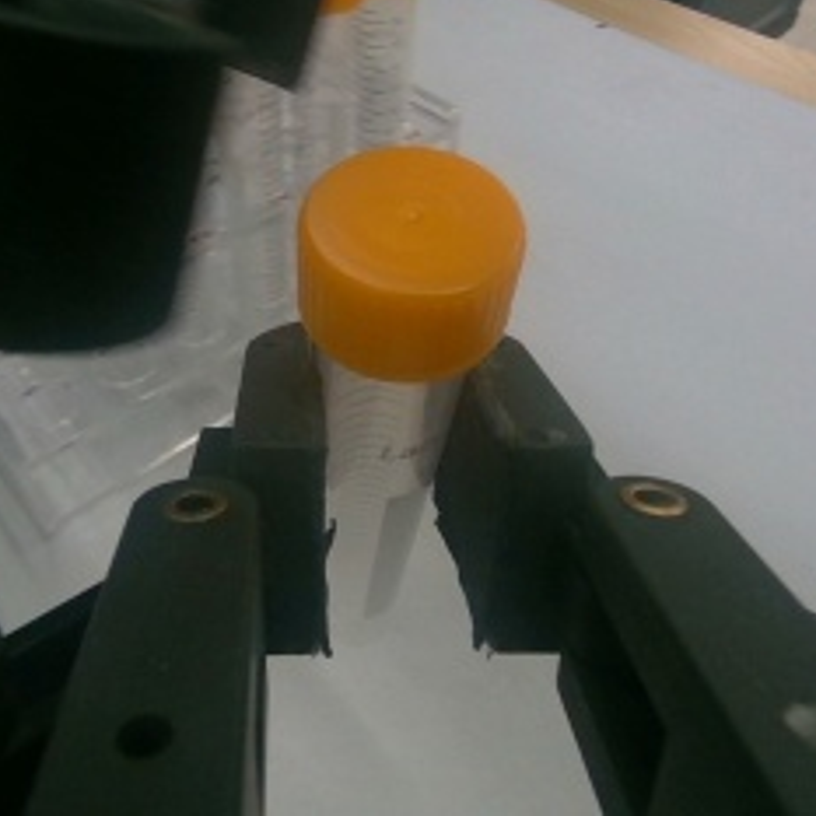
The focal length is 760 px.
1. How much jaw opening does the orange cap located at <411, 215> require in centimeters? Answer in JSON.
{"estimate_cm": 1.8}
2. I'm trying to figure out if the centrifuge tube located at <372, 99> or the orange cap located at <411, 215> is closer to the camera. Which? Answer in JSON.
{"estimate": "orange cap"}
